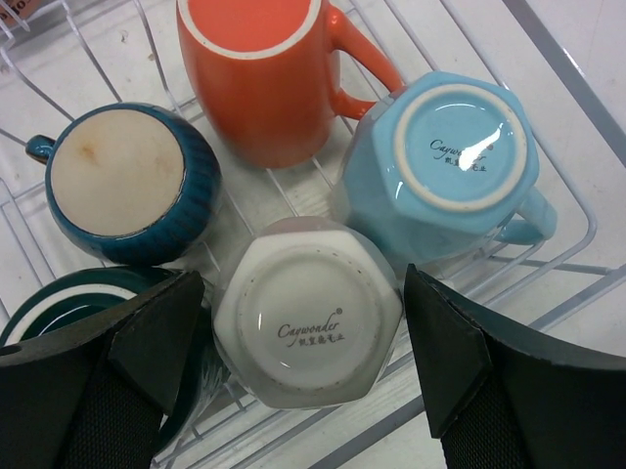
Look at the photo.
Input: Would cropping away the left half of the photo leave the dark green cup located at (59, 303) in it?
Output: no
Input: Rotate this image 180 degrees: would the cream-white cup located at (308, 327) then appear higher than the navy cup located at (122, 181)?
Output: yes
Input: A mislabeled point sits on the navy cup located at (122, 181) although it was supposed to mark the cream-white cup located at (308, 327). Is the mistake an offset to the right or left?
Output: left
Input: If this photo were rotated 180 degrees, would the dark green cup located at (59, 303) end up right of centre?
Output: yes
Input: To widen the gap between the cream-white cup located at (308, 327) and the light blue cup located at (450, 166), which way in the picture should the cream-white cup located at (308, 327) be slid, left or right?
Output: left
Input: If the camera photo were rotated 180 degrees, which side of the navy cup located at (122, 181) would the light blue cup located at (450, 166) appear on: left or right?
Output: left
